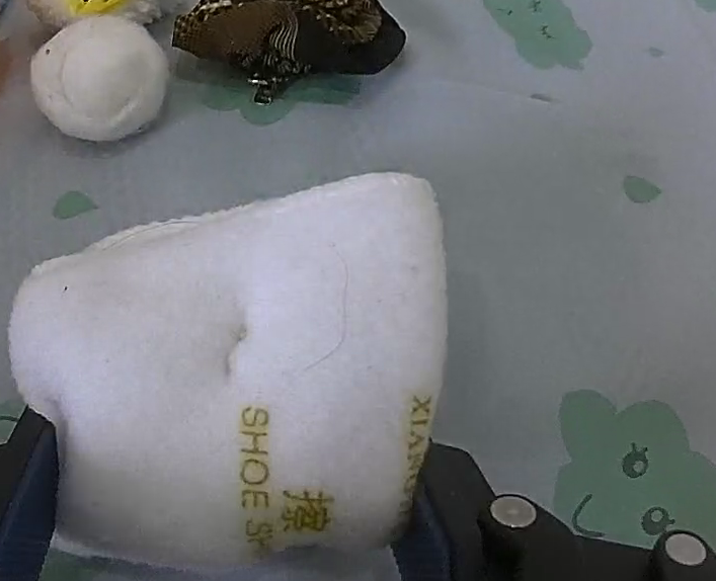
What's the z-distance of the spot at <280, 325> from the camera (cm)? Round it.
10 centimeters.

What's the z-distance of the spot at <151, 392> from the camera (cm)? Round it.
10 centimeters.

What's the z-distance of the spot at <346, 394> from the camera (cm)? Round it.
9 centimeters.

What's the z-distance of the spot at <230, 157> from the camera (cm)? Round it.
18 centimeters.

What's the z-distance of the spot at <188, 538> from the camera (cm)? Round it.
10 centimeters.

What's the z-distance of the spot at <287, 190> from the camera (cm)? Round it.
17 centimeters.

